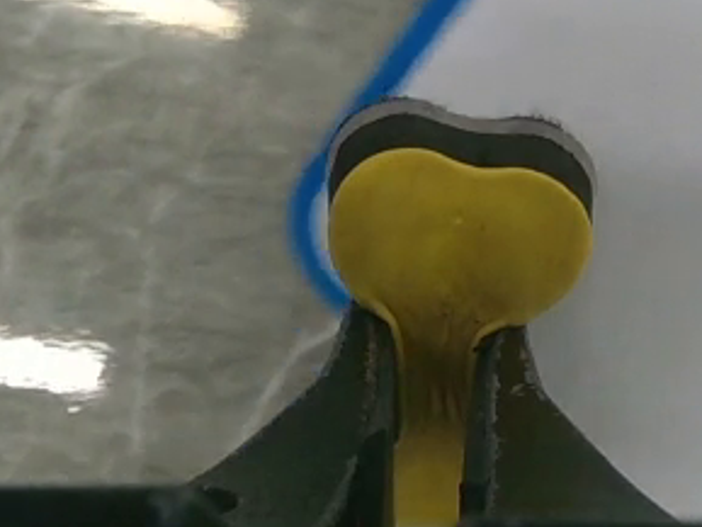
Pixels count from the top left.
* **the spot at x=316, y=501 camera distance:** 8 cm
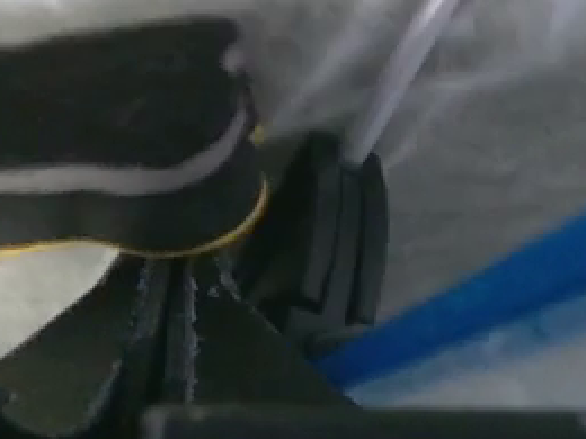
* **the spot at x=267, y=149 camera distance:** 15 cm
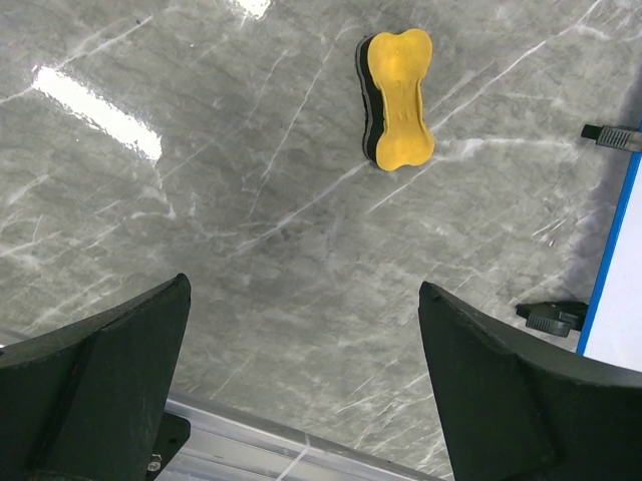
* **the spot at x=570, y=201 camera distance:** 30 cm
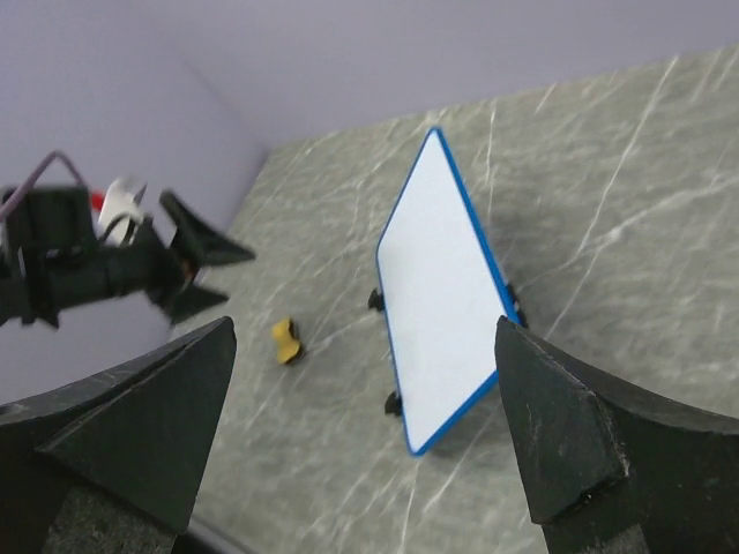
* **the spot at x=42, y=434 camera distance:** 7 cm
